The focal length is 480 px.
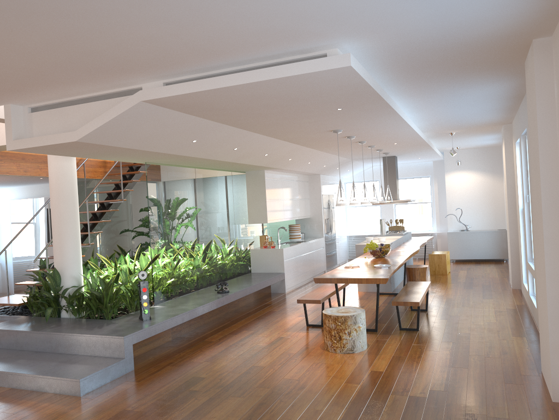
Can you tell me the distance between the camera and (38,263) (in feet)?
33.9

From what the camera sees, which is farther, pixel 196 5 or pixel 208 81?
pixel 208 81

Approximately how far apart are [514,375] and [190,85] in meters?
3.68

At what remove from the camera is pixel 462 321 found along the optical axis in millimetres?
6082

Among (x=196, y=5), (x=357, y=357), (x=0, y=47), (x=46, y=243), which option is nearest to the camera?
(x=196, y=5)

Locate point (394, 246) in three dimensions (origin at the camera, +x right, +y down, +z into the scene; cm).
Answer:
(211, 67, 884)

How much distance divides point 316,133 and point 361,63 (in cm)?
255

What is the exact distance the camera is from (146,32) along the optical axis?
3.02 metres

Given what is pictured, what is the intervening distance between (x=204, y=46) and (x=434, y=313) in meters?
4.92

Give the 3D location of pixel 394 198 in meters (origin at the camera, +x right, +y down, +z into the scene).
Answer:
(2.49, -0.24, 10.45)

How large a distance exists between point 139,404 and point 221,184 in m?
4.69

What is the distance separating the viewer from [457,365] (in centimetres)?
453

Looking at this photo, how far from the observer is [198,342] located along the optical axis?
19.2ft

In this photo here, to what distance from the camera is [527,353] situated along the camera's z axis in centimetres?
475

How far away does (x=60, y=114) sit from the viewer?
4578mm

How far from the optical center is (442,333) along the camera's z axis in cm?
560

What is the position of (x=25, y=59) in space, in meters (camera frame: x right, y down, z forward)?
(-1.78, -1.05, 3.39)

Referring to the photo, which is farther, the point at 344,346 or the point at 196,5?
the point at 344,346

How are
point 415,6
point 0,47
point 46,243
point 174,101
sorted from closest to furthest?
point 415,6 → point 0,47 → point 174,101 → point 46,243

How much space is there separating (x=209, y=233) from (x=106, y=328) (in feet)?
9.23

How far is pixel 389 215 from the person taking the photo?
13.1m

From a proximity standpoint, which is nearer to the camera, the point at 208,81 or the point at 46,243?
the point at 208,81

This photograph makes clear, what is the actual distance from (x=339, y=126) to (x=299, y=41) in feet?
8.87
